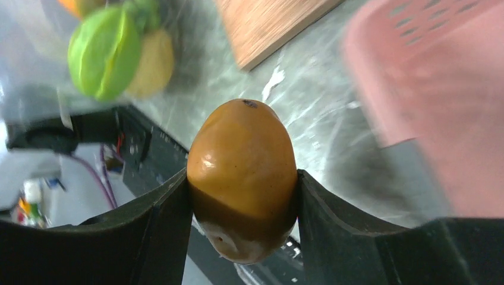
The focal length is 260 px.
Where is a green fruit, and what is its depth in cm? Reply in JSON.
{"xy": [106, 44], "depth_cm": 25.0}
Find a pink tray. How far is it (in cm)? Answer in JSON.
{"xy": [424, 44], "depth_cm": 17.4}
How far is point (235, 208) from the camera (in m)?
0.111
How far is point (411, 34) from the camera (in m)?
0.157
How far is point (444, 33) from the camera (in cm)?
16.7
